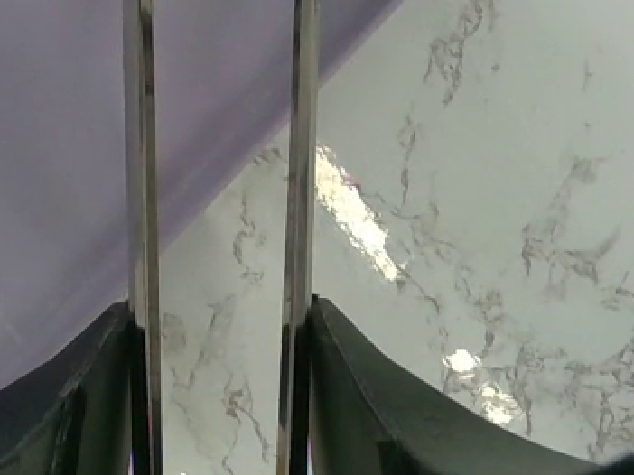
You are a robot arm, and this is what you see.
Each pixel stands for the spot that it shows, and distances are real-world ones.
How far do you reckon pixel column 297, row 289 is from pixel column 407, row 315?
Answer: It comes to 3.5 centimeters.
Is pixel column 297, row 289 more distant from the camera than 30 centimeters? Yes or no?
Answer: no
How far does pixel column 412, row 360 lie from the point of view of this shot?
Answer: Approximately 22.1 centimeters.
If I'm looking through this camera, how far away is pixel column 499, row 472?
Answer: Somewhere near 6.9 centimeters.
